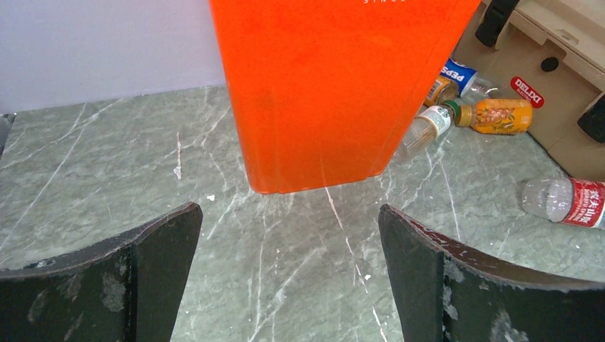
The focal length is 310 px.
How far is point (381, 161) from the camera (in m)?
0.48
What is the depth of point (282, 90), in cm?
31.4
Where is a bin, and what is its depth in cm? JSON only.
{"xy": [332, 63], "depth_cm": 29.7}
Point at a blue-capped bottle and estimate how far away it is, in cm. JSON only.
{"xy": [477, 88], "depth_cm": 61.6}
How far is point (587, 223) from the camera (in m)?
0.46
